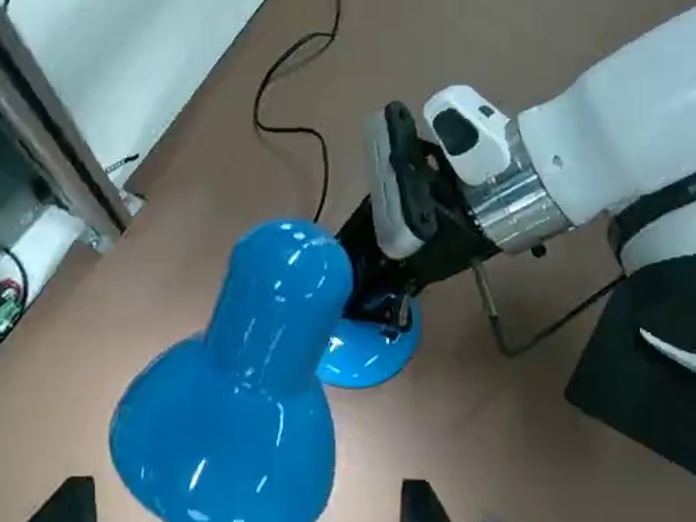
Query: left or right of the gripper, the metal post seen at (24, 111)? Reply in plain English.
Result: Left, I think.
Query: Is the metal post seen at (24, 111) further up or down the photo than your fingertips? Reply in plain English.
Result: In the photo, the metal post seen at (24, 111) appears further up.
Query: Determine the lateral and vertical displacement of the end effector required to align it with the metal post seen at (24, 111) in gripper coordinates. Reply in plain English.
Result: The gripper should go 176 mm left and 170 mm up.
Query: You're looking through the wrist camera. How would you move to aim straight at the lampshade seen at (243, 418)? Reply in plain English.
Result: Shift it 7 mm left and 2 mm up.
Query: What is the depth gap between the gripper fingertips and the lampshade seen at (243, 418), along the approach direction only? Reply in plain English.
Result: 58 mm.
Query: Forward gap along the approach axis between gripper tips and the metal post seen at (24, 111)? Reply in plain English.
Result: Approx. 228 mm.
